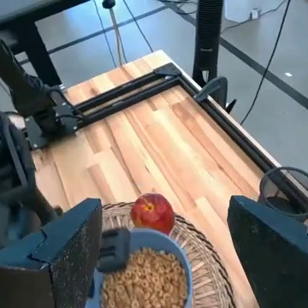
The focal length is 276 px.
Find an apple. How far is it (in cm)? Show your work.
Pixel: (153, 210)
Edges: (132, 206), (175, 217)
Span in pixels = sqrt((175 - 132)^2 + (217 - 206)^2) = 44 px
True span: about 7.6 cm
Distance = focal length * true span / span in pixels = 276 * 7.6 / 44 = 47.7 cm
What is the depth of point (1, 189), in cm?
24.8
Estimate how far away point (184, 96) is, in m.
0.75
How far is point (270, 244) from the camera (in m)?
0.08
